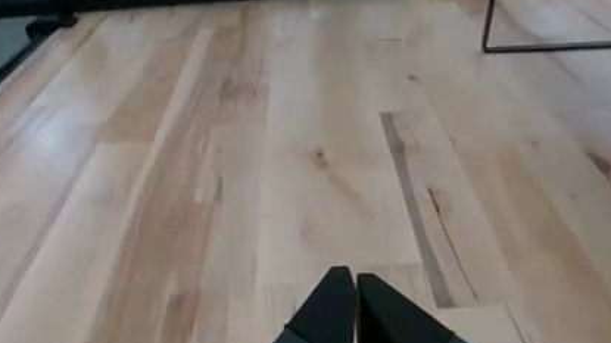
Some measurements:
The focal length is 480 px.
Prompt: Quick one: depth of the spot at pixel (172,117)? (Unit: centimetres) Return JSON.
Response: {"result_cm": 40.6}

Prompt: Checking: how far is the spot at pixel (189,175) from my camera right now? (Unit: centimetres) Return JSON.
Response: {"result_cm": 33.7}

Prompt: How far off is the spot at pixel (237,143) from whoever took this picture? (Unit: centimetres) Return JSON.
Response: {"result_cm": 36.7}

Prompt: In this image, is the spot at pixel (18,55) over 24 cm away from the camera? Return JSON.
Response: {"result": true}

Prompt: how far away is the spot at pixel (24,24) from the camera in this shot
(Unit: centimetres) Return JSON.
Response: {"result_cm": 65.4}

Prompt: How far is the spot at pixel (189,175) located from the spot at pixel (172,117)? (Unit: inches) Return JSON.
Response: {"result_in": 3.6}

